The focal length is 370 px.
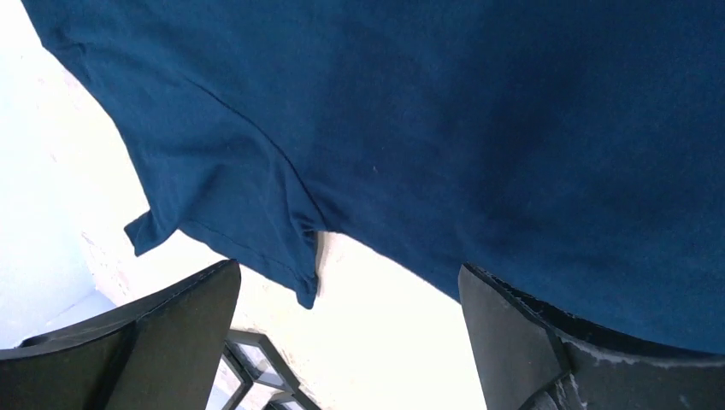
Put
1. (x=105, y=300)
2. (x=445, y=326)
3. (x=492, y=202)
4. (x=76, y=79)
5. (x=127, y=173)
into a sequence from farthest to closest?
1. (x=105, y=300)
2. (x=127, y=173)
3. (x=76, y=79)
4. (x=445, y=326)
5. (x=492, y=202)

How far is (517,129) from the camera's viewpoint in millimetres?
132

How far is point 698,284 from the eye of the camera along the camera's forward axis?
0.427ft

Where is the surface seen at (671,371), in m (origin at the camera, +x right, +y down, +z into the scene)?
(0.038, 0.021, 0.046)

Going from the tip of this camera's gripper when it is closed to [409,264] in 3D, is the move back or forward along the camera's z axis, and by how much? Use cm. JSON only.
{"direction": "forward", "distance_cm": 4.6}

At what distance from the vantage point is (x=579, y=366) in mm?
66

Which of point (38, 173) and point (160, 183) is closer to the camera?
point (160, 183)

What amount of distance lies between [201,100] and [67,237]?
0.39 m

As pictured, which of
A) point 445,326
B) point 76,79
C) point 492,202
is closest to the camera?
point 492,202

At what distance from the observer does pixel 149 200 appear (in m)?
0.28

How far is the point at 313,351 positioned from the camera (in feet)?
1.01

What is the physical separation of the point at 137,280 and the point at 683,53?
1.652 feet

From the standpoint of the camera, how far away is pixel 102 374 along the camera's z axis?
71mm

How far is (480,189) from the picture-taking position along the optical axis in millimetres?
152

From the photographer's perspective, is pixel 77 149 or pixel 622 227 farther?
pixel 77 149

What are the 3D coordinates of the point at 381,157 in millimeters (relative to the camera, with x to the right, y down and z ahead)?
(6, -22, 167)

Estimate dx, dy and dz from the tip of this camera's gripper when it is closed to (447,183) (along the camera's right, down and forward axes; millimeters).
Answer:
(42, -34, 10)

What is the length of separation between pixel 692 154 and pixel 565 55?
1.92 inches

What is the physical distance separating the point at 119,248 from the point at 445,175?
39.4 centimetres

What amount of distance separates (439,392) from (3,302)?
0.52 m

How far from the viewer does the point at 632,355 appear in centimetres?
5.8

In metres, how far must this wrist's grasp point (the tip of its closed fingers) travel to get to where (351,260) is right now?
0.07

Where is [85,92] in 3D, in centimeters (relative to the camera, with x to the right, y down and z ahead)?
(-20.3, -8.2, 26.2)

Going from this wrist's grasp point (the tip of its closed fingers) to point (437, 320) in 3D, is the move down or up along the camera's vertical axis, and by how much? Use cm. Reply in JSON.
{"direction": "down", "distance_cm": 4.1}

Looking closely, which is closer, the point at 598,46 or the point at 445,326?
the point at 598,46

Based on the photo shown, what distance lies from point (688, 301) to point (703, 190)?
0.05 metres

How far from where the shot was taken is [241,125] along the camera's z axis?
7.82 inches
